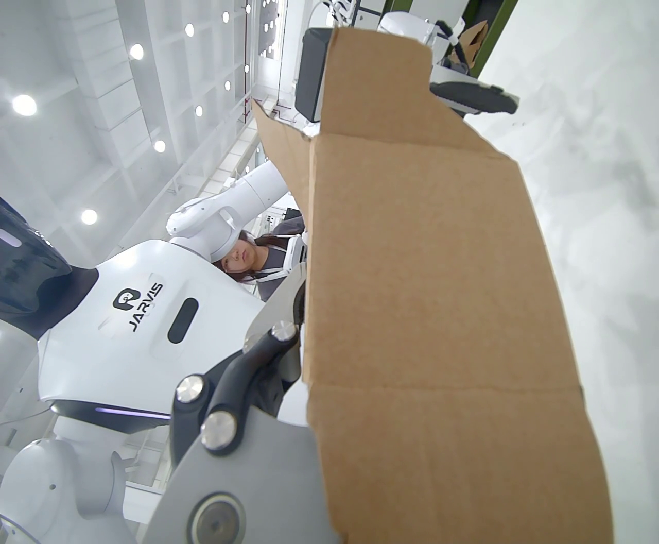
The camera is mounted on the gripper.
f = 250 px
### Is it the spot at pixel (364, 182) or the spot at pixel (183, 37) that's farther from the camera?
The spot at pixel (183, 37).

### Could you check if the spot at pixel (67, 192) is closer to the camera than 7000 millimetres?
Yes.

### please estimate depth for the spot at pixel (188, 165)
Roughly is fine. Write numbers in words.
Five thousand four hundred sixty-four millimetres.

